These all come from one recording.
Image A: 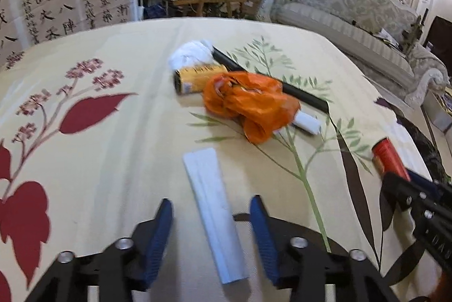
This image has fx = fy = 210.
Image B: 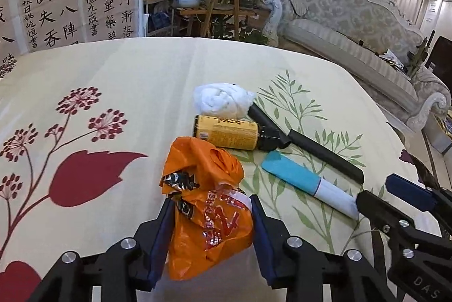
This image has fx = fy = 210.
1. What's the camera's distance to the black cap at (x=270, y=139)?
6.5 inches.
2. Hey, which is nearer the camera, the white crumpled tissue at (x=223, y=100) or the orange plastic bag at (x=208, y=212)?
The orange plastic bag.
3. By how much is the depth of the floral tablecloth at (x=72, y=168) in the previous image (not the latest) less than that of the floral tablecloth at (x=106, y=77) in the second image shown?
3.6 inches.
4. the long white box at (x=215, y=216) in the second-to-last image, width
0.7 inches.
